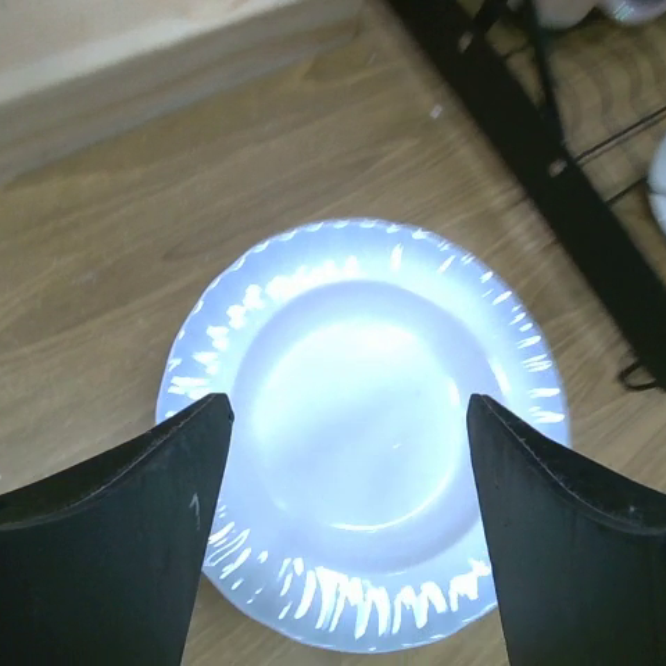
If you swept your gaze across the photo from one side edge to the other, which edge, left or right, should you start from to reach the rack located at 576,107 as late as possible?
left
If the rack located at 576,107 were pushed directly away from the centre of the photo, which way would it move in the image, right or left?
right
